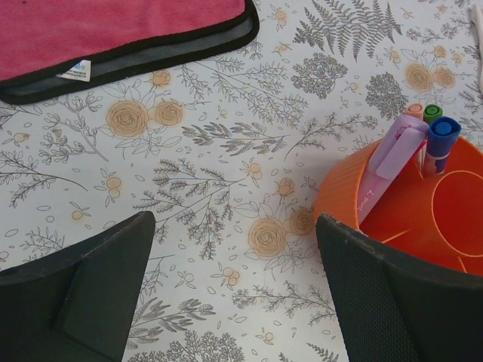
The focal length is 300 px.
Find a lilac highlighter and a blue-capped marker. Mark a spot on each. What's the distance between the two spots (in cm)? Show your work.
Lilac highlighter: pixel (403, 139), depth ≈ 19.9 cm
Blue-capped marker: pixel (445, 130), depth ≈ 18.5 cm
Difference in the image plane ≈ 2.0 cm
Depth difference = 19.9 - 18.5 = 1.4 cm
Total distance = √(difference in the image plane² + depth difference²) = √(2.0² + 1.4²) = 2.4 cm
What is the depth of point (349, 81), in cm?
35.2
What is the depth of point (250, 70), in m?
0.329
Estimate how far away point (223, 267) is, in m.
0.282
